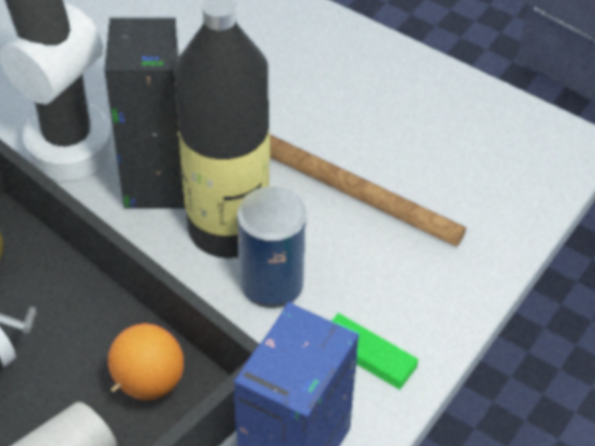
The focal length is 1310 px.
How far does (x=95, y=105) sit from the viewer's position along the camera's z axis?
150.4 cm

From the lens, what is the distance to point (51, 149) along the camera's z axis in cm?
141.4

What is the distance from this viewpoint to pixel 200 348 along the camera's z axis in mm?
1289

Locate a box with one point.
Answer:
(144, 110)

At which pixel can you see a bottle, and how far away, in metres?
(221,124), 1.209 metres

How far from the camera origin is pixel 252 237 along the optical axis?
1.241 meters

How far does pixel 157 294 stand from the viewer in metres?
1.283

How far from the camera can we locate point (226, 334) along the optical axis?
4.008 ft

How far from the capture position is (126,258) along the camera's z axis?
1.285 metres
